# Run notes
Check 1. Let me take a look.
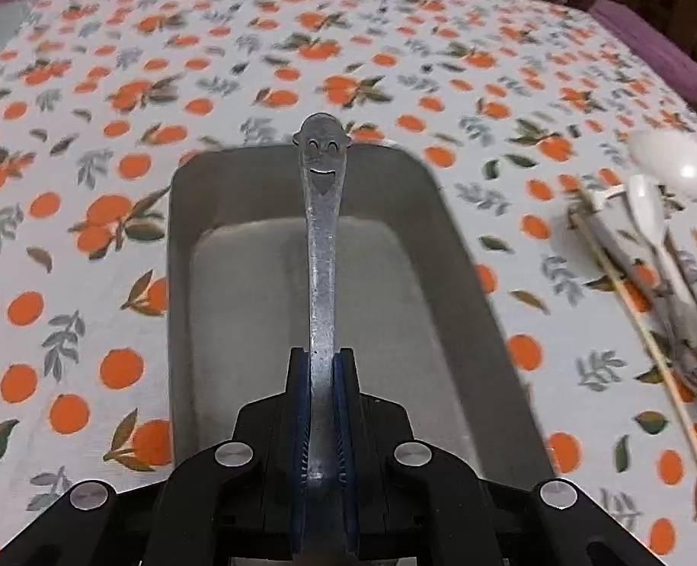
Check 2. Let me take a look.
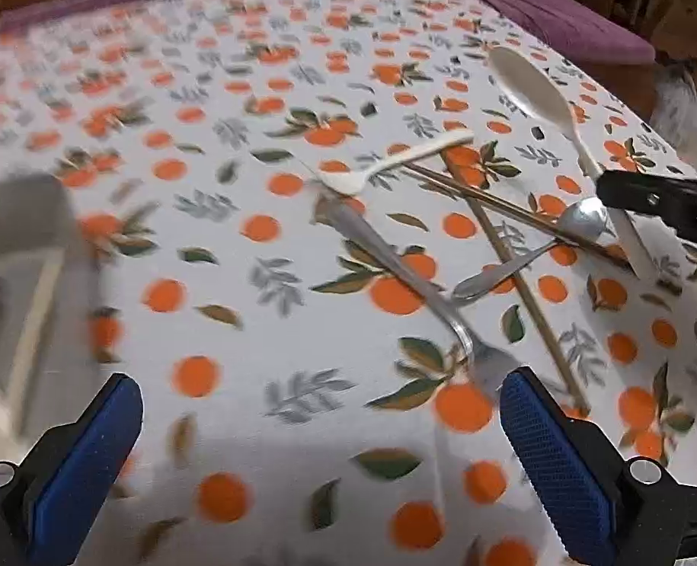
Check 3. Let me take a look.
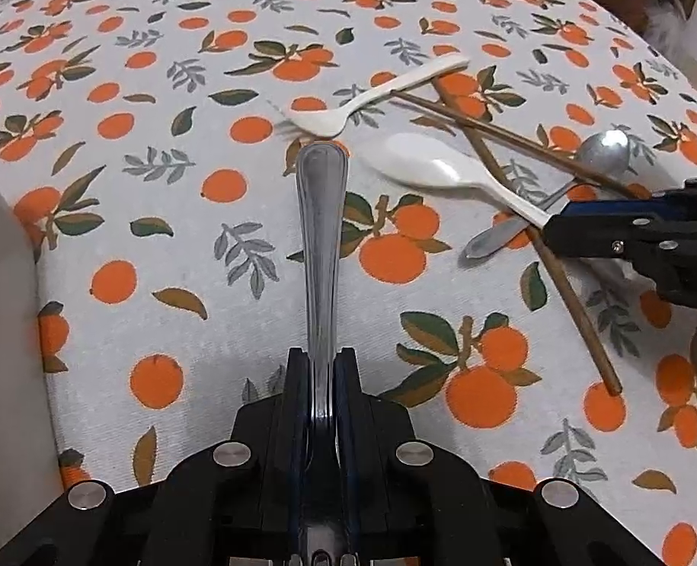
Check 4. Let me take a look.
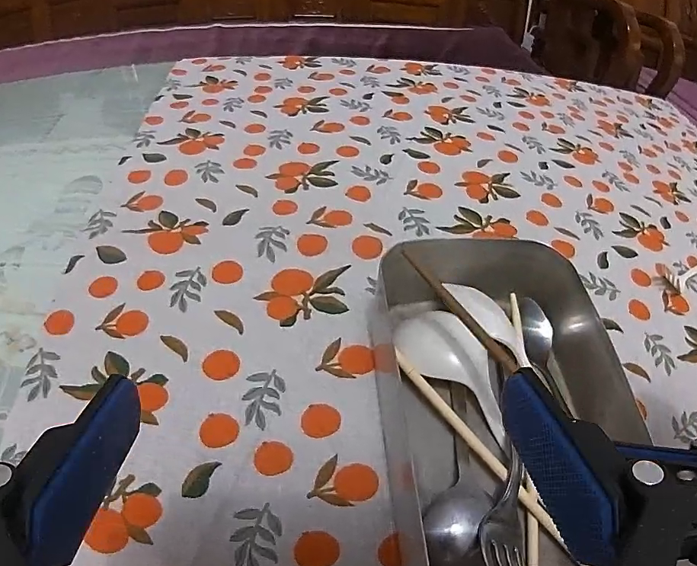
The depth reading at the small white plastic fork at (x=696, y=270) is 34.4 cm.
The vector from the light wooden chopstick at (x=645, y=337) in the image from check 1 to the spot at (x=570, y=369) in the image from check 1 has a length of 6.8 cm.
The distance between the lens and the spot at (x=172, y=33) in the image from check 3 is 27.6 cm.
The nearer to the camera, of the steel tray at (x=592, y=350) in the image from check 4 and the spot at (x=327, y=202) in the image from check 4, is the steel tray at (x=592, y=350) in the image from check 4.
